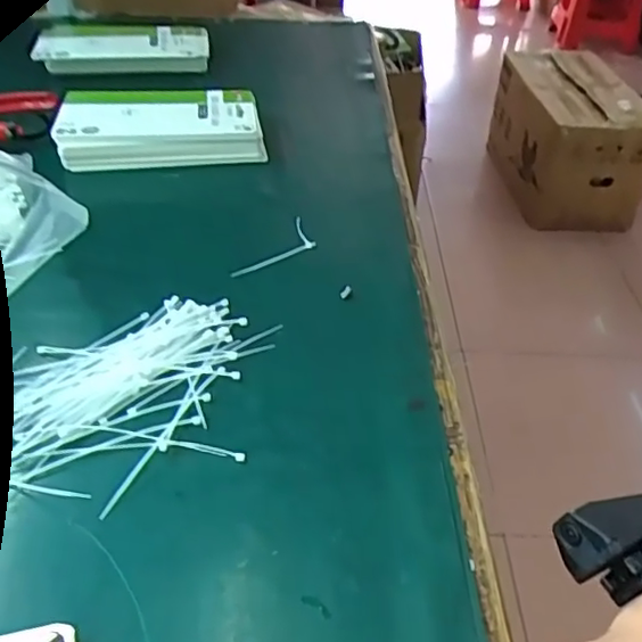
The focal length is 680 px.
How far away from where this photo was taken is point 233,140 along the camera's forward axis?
620 mm

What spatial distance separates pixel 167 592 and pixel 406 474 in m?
0.14

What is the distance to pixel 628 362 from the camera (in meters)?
1.62

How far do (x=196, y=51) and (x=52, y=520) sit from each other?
61.0 cm

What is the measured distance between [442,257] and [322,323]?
1.39 metres

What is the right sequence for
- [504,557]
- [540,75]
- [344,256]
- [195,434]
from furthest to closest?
[540,75], [504,557], [344,256], [195,434]

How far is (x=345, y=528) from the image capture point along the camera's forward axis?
34.2 cm

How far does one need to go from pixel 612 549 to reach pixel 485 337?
1.35 m

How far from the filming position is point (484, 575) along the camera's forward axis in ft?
1.07

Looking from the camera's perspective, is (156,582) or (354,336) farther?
(354,336)

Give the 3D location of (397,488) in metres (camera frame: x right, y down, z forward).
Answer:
(0.040, 0.088, 0.360)

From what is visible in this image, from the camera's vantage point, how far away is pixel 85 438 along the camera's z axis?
0.37 metres

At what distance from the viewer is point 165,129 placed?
0.62 metres

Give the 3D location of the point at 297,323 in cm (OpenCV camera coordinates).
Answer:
(-1.6, 0.2, 46.5)

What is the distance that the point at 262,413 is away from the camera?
39.4cm

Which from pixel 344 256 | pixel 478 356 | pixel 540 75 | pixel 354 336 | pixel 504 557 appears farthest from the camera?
pixel 540 75

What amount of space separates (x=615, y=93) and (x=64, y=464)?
222.6cm

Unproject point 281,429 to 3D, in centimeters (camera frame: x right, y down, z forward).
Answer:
(-2.2, 6.1, 38.6)

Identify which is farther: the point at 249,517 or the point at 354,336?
the point at 354,336

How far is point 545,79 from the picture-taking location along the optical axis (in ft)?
6.83

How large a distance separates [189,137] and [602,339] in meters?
1.28

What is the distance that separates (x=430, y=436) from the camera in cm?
38.7

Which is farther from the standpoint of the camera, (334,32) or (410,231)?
(334,32)
